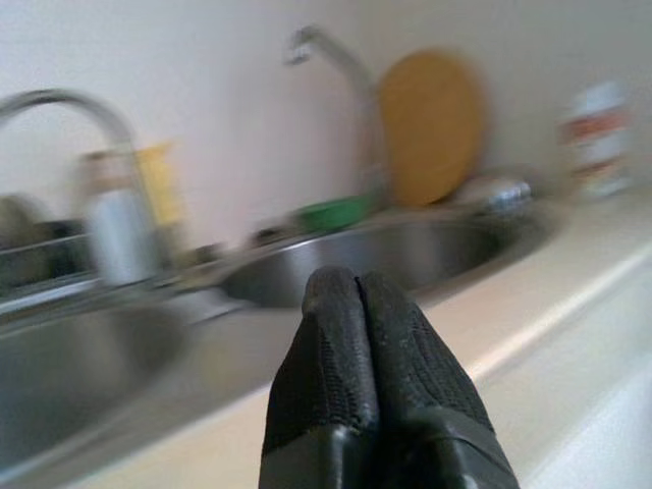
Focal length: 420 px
nearer the camera? the surface at 606,309 or the surface at 397,325 the surface at 397,325
I'd like to know which is nearer the camera: the surface at 42,217 or the surface at 191,458. the surface at 191,458
Please report the distance between the lens and the surface at 351,200. Write numbers in words. thirty inches
Guess how far the surface at 502,329 is from the lens. Write numbers in words. ten inches
